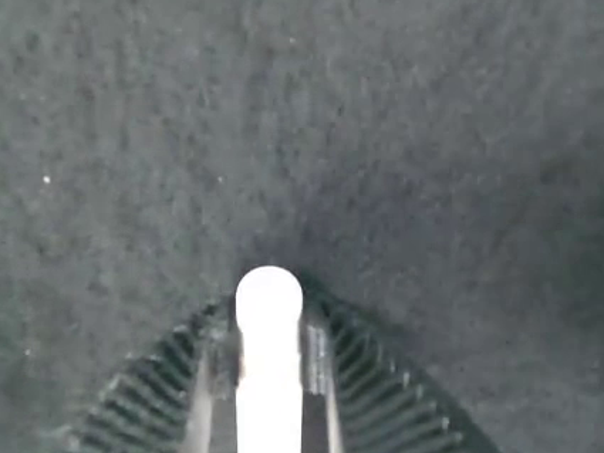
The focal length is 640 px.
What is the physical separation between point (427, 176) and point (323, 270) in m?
0.025

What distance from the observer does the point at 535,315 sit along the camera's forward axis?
11.9 cm

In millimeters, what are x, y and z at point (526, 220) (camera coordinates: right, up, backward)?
(39, 1, -112)

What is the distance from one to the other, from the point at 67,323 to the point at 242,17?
68 millimetres

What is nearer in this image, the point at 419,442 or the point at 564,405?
the point at 419,442

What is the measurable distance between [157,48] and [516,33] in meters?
0.057

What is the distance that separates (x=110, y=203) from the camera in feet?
0.380

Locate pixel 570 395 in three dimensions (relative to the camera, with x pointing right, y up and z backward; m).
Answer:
(0.052, -0.033, -0.125)

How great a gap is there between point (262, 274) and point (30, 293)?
0.149 ft

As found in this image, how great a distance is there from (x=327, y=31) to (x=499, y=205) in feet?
0.136

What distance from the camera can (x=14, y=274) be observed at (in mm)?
123

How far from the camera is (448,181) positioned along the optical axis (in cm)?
11.0

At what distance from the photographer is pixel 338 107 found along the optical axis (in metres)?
0.106

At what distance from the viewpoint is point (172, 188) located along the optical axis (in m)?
0.114

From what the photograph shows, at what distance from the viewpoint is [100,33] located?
0.104 meters

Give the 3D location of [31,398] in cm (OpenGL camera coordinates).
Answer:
(-5.6, -3.6, -13.4)

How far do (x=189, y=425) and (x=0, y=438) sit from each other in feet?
0.220

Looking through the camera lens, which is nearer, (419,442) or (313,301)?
(419,442)

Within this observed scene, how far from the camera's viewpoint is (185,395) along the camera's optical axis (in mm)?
98

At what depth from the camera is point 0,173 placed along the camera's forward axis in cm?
11.5
